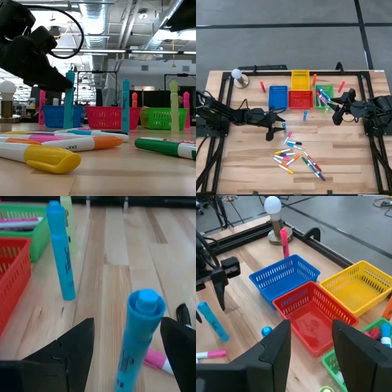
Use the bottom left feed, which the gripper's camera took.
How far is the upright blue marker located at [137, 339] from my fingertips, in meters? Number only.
0.019

